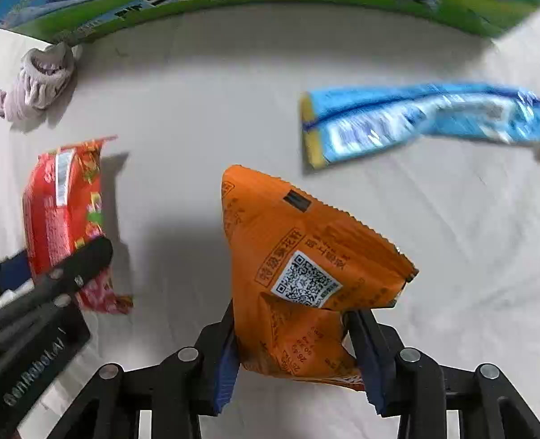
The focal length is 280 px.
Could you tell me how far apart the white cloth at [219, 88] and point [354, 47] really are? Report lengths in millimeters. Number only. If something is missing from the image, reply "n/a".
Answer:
76
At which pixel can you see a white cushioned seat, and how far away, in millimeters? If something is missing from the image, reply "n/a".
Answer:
n/a
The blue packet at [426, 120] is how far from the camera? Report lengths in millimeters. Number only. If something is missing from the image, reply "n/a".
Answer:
123
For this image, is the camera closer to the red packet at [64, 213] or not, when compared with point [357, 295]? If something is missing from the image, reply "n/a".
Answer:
No
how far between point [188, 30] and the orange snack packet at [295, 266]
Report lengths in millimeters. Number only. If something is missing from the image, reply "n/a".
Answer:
158
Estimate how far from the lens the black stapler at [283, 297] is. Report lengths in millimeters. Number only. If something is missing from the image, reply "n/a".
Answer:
n/a
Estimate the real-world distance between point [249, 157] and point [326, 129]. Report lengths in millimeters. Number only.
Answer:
41
